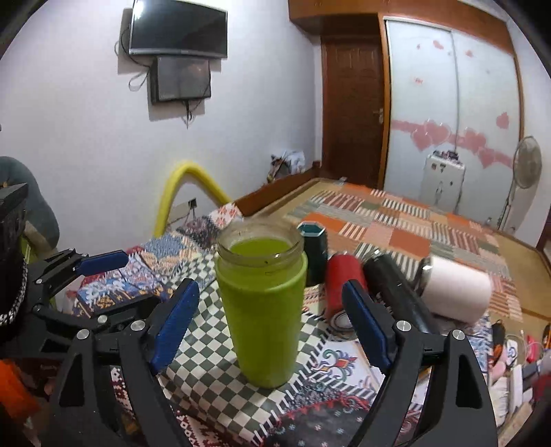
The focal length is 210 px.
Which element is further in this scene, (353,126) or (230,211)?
(353,126)

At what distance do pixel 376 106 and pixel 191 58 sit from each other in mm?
2088

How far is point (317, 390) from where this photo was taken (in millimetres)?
175

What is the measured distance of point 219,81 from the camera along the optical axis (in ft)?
3.924

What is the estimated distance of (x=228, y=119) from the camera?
1388 mm

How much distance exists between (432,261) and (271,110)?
190.9 centimetres

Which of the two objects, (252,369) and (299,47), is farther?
(299,47)

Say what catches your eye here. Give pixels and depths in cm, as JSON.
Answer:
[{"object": "green cup", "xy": [262, 309], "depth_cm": 11.9}, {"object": "checkered cloth", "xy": [214, 378], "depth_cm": 18.8}]

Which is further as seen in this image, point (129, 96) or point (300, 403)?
point (129, 96)

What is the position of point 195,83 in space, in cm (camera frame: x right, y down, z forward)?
(-43.3, -84.9, 98.2)

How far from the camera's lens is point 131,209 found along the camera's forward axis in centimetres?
99.9

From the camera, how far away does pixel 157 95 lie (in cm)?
84.0

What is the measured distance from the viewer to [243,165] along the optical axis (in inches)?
65.63

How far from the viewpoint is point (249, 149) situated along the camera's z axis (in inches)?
65.97

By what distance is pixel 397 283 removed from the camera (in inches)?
9.30

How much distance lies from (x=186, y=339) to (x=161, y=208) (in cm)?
108.1

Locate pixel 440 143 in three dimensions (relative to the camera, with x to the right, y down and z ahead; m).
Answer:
(1.559, -0.764, 1.353)

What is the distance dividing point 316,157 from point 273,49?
1.608 m
